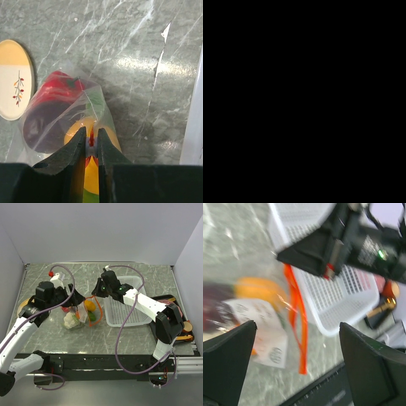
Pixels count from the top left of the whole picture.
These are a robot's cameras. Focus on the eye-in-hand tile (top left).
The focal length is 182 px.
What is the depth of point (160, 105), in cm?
27.6
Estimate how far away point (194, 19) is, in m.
0.24
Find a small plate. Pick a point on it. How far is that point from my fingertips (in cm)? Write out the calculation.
Where the fingertips would meet: at (91, 132), depth ≈ 14.9 cm
Small plate: at (11, 78), depth ≈ 47.5 cm
Ahead = object depth - fingertip depth = 47.5 - 14.9 = 32.6 cm
Right of the fingertips ≈ -22.4 cm
Down from the fingertips ≈ -10.2 cm
Straight-line distance = √(ahead² + right² + down²) = √(32.6² + (-22.4)² + (-10.2)²) = 40.8 cm
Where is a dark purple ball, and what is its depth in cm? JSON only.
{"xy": [41, 127], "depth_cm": 23.7}
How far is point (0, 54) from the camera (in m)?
0.49
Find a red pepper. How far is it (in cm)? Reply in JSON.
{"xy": [55, 89], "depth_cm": 27.9}
